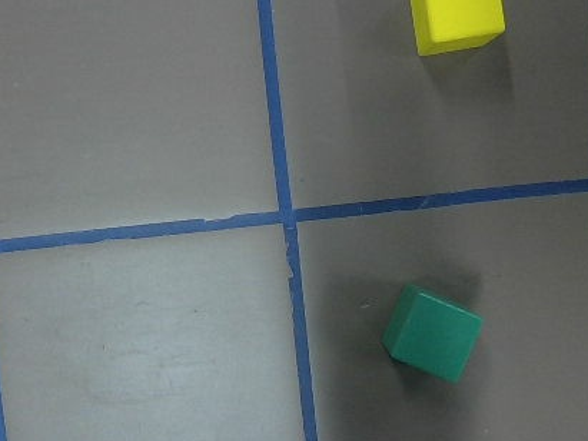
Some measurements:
> To push the yellow block at (459, 5) off the farther of the photo's left and right edges, which side of it do I poke, left or right?
right
> If this photo were turned upside down, which would then appear lower in it: the green block at (434, 332) or the yellow block at (459, 5)?
the yellow block
